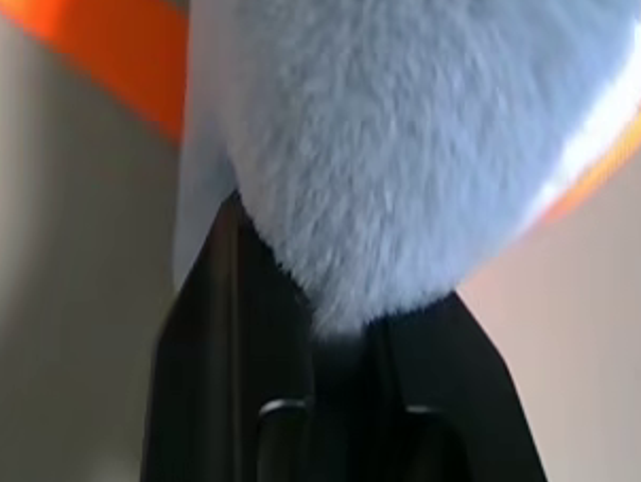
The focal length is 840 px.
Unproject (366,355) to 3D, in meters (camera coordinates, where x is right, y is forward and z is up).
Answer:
(0.005, 0.100, -0.013)

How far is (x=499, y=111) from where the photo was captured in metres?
0.099

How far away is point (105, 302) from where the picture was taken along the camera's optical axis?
146 millimetres

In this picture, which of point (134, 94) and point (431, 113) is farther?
point (134, 94)

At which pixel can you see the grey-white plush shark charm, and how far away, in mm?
(440,52), 99 mm

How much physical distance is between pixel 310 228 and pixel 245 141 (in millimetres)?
15

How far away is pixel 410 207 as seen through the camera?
3.86 inches

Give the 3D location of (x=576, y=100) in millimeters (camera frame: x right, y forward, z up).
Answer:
(30, 100, 17)

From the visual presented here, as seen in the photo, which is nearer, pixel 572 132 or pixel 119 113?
pixel 572 132

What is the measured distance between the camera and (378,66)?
10.0 centimetres

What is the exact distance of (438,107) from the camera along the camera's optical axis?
9.9 centimetres

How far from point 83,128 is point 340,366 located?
0.078 meters

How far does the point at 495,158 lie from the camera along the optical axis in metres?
0.099

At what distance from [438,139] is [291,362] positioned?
0.102 feet

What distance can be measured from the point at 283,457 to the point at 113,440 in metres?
0.061

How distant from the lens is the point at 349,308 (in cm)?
9.9

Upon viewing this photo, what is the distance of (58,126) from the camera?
0.150 metres
